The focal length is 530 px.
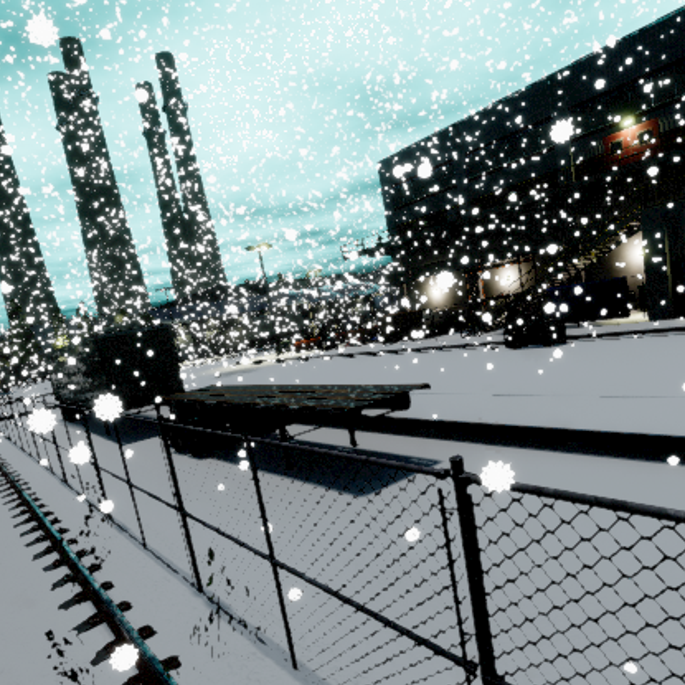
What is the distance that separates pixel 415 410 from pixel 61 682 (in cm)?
1049

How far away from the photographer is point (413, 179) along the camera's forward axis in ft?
149

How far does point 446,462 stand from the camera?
10.3m

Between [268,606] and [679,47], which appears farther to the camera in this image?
[679,47]

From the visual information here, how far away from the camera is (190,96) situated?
1798 centimetres

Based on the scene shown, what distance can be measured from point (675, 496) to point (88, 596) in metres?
7.80

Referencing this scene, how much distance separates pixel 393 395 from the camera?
9.81 metres

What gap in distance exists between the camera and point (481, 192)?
40.5 m

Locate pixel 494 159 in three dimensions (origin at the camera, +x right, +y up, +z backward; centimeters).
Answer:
(1069, 1265, -3937)

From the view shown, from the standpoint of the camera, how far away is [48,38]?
9.53 feet

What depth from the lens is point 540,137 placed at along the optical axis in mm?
36563

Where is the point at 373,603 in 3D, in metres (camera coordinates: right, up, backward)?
(0.33, -2.75, -5.26)

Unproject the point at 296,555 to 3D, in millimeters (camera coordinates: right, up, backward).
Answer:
(-608, -2804, -6617)

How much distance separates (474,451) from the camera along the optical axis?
10.8 m

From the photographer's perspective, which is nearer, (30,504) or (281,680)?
(281,680)

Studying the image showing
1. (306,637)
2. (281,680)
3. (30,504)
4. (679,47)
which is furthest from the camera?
(679,47)

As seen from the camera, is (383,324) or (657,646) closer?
(657,646)

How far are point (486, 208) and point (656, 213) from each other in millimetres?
17018

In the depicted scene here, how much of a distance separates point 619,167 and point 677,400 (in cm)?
2336

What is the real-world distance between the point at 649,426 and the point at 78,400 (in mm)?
23515

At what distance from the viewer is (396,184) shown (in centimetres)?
4678

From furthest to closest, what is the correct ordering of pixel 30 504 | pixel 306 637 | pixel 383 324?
pixel 383 324
pixel 30 504
pixel 306 637

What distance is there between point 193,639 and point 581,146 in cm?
3685
